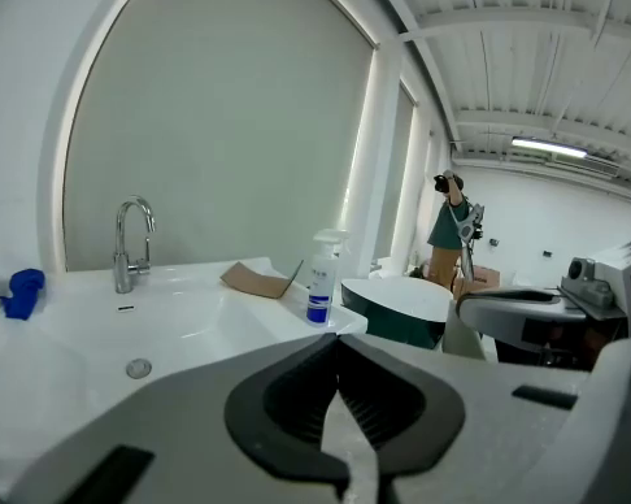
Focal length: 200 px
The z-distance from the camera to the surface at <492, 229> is 120 inches.
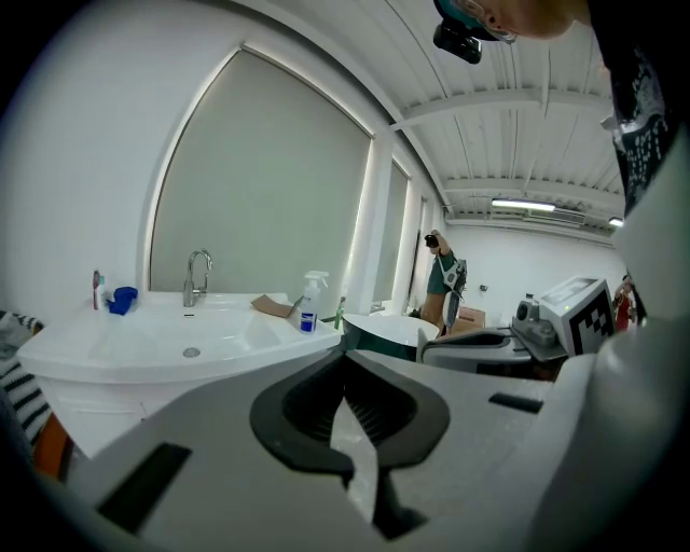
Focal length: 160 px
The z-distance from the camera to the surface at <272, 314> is 29 inches.
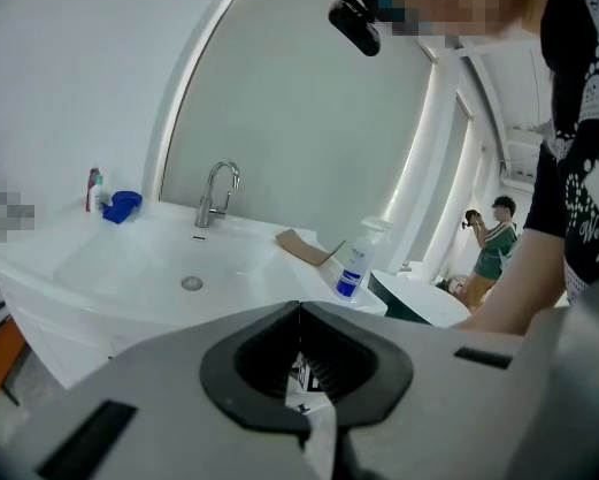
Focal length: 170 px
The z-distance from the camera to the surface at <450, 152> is 57 inches.
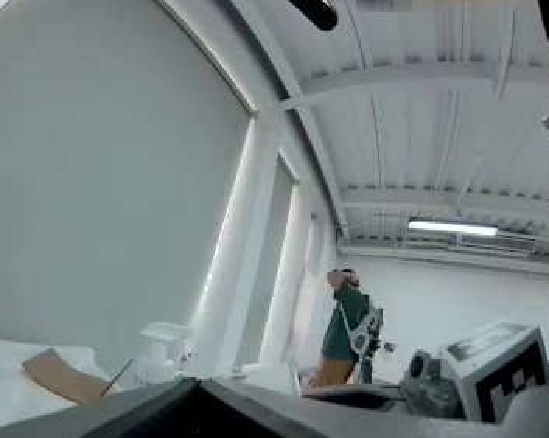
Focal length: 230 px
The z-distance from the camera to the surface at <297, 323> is 117 inches.
